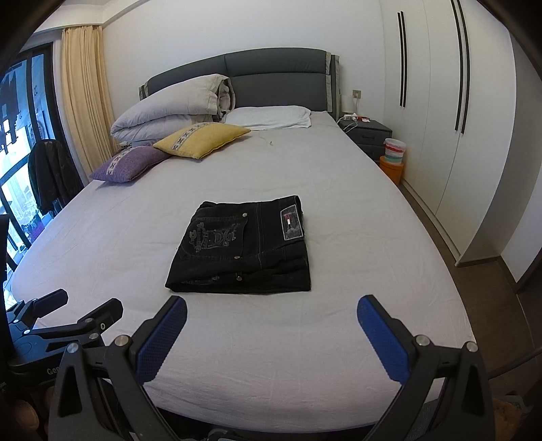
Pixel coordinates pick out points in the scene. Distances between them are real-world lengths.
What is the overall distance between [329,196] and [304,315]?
0.370m

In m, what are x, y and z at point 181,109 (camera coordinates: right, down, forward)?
(-0.624, -0.900, 1.228)

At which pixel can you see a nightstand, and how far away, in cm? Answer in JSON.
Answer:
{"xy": [365, 133], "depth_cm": 173.7}

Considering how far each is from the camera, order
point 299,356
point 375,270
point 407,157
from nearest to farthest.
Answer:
point 299,356 → point 375,270 → point 407,157

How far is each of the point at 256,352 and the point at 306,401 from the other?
0.097 m

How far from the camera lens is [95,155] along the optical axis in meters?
1.617

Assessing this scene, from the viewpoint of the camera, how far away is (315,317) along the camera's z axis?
0.949 feet

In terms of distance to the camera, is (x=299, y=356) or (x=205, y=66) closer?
(x=299, y=356)

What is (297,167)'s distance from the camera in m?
0.735

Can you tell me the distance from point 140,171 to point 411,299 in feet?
3.672

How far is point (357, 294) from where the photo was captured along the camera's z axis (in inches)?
12.37

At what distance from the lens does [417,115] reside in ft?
4.026

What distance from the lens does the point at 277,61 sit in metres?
1.468

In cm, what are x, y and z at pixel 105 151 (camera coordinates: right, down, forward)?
(-190.4, -97.6, 177.1)

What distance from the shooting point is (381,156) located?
174.6 cm

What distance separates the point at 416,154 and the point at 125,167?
2093 mm

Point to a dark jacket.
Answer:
[50,176]

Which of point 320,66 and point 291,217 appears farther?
point 320,66

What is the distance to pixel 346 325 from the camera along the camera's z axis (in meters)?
0.272
